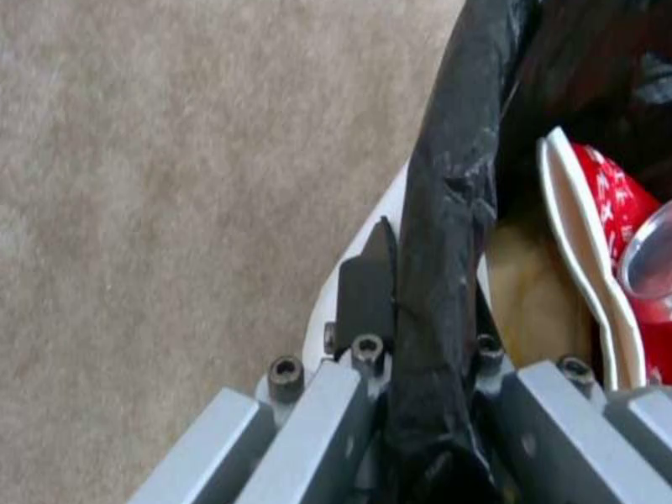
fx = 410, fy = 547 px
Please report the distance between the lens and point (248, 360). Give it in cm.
Maybe 37.9 centimetres.
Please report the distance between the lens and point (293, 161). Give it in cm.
Maybe 43.1 centimetres.
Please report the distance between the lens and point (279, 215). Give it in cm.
Maybe 41.4 centimetres.
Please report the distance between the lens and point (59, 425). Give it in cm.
Maybe 32.5 centimetres.
